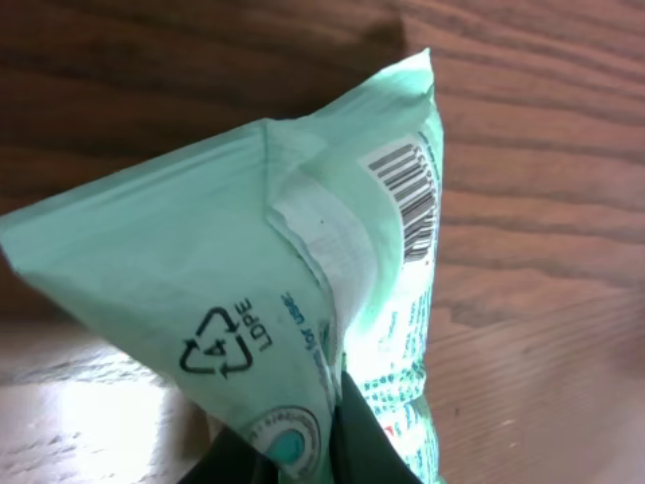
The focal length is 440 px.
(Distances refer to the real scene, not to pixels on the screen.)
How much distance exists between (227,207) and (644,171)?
17.1 cm

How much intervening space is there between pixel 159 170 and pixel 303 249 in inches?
1.19

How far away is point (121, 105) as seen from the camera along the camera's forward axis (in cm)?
7.7

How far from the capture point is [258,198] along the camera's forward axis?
0.080m

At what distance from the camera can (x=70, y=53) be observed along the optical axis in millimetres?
70

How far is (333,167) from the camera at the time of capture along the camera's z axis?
0.086 metres

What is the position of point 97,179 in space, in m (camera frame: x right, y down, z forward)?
(-0.042, -0.012, 0.078)

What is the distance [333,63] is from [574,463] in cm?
25.1

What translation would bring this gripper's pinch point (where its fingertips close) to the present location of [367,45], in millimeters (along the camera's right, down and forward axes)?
(17, -78, 3)

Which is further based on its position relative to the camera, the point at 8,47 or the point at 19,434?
the point at 19,434

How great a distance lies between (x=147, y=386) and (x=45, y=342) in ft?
0.082

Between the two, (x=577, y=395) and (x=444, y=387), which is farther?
(x=577, y=395)

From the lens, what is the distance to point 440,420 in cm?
16.0

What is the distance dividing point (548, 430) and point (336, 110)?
19.4 cm

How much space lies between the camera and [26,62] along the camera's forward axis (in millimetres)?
68

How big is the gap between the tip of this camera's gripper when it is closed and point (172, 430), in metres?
0.034

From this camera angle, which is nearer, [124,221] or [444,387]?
[124,221]

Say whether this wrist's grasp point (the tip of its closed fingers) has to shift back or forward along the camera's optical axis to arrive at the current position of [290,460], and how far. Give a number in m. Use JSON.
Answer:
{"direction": "back", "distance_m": 0.028}

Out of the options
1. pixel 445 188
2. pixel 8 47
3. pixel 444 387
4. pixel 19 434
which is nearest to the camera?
pixel 8 47

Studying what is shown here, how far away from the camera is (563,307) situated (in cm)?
17.8

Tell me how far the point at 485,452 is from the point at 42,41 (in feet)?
0.667

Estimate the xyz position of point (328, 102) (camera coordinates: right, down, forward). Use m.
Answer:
(0.001, -0.031, 0.098)

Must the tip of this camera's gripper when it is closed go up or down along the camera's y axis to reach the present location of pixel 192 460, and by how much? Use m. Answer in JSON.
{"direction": "down", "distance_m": 0.023}

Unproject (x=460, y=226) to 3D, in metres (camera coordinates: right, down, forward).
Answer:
(0.040, -0.005, 0.132)

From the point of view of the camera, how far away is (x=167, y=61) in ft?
0.257

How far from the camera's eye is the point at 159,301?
0.231 ft

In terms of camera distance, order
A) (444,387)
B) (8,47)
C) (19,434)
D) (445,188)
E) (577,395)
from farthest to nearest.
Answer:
(577,395) > (444,387) > (445,188) > (19,434) > (8,47)
